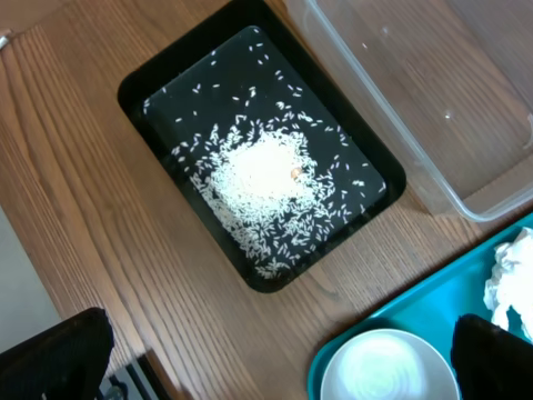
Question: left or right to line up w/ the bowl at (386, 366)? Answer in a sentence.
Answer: Pretty sure it's right.

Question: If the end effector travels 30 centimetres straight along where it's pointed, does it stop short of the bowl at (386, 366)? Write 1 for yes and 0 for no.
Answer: 0

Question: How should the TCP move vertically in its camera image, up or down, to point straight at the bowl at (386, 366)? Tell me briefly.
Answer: Down, as the camera sees it.

